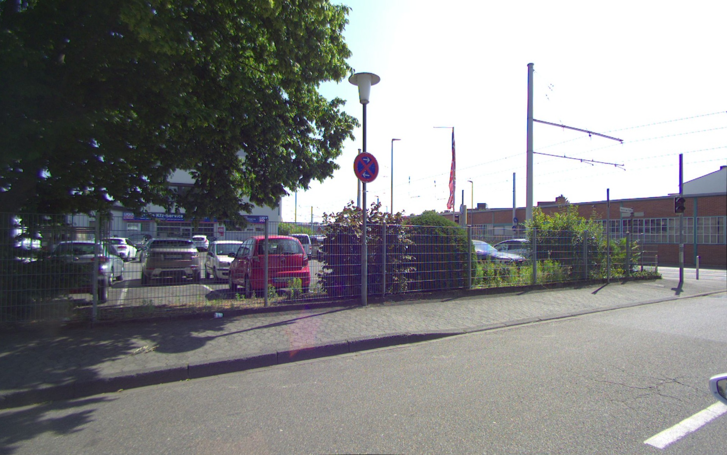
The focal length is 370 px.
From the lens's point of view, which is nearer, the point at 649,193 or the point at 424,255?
the point at 424,255

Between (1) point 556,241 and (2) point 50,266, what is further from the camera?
(1) point 556,241

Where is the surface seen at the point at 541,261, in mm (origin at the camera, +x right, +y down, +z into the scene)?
(5272, 901, 11222)

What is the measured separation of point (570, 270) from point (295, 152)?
9.33 metres

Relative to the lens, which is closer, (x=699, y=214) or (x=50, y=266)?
(x=50, y=266)

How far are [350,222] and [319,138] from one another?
1954 mm

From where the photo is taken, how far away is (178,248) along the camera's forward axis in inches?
508

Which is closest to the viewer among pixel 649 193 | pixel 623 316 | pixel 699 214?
pixel 623 316

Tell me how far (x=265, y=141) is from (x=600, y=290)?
9516 millimetres

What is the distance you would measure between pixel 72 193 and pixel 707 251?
38.1 meters

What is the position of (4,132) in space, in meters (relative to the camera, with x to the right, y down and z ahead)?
(-4.69, -1.22, 4.83)

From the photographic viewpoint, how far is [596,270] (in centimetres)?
1222

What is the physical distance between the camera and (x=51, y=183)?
6.00 m

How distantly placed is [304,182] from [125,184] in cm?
314

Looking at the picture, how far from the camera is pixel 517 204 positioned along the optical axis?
42.9 m

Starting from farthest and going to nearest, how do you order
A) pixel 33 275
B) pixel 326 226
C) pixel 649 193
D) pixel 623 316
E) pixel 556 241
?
pixel 649 193 > pixel 556 241 > pixel 326 226 > pixel 623 316 > pixel 33 275

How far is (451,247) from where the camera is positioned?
9.25 meters

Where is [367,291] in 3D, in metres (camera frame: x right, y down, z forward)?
(0.02, 1.27, 8.06)

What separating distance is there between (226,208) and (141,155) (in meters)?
3.79

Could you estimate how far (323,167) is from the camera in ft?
28.3

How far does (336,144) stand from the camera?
815 centimetres

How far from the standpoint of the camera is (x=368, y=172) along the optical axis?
7.60m

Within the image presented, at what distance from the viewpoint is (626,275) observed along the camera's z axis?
42.3 ft
